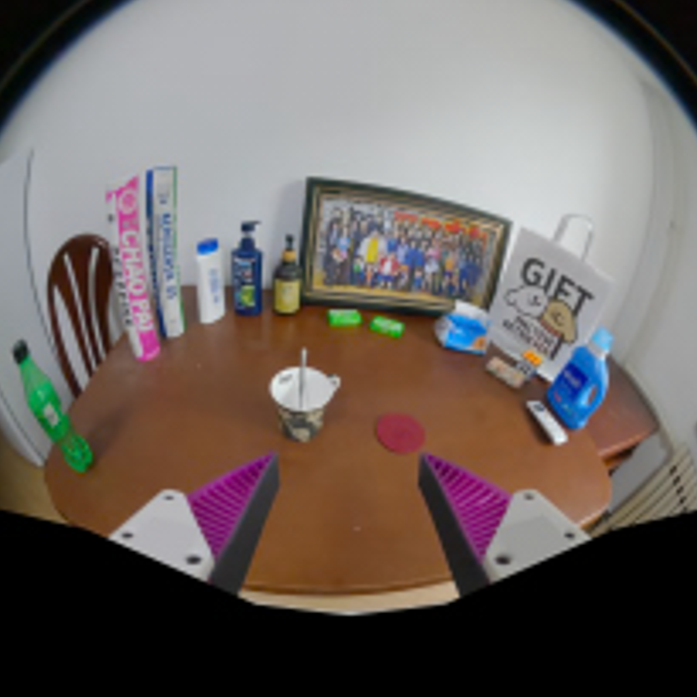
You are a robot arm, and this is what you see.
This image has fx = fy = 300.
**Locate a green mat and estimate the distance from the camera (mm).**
I can't answer that: there isn't a green mat in the photo.

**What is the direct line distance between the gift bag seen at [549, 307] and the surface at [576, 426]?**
318 millimeters

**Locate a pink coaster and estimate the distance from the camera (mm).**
[399, 433], 518 millimeters

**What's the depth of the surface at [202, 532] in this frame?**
76 millimeters

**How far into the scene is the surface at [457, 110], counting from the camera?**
602 millimeters

